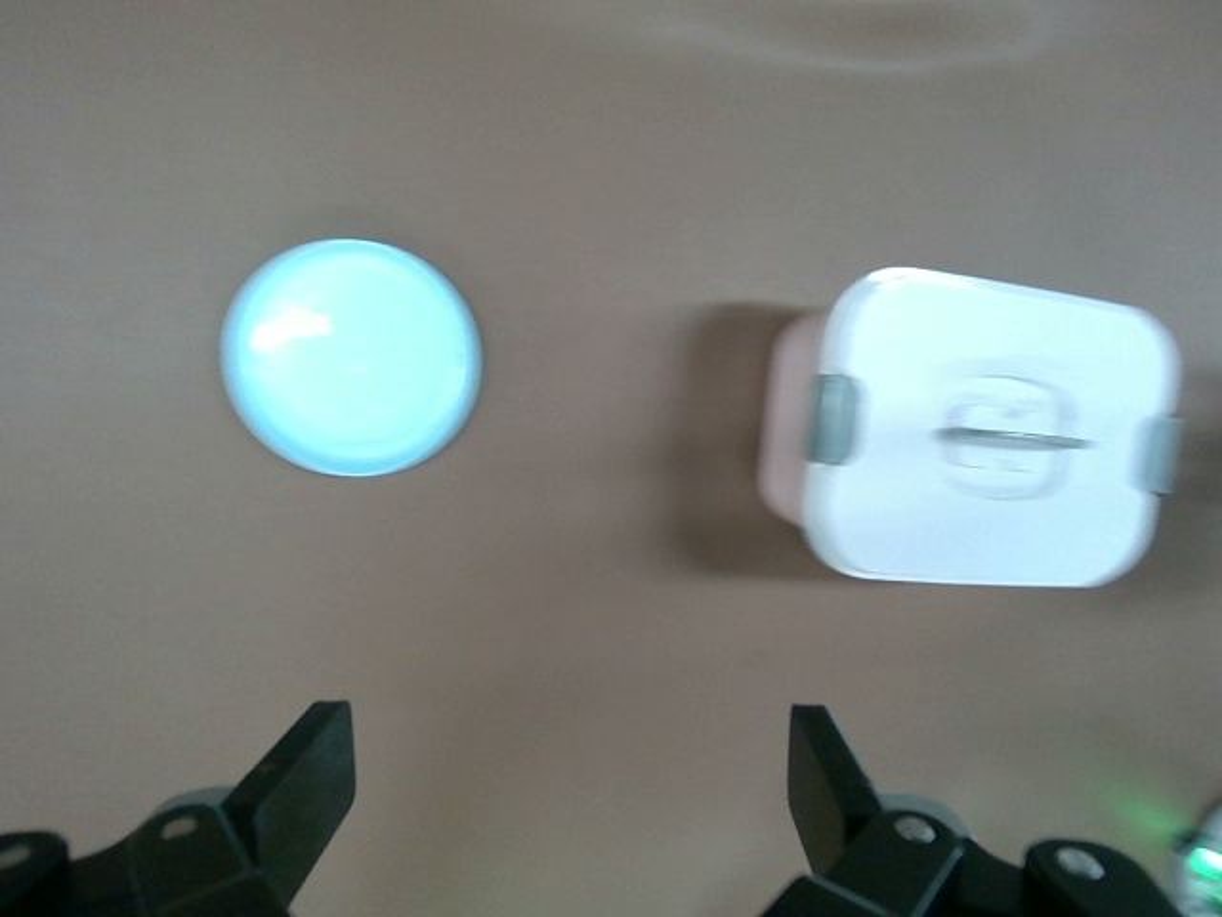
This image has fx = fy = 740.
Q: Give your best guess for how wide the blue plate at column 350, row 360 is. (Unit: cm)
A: 19.9 centimeters
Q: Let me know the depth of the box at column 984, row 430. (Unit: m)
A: 0.578 meters
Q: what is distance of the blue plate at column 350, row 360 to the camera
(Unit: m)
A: 0.596 meters
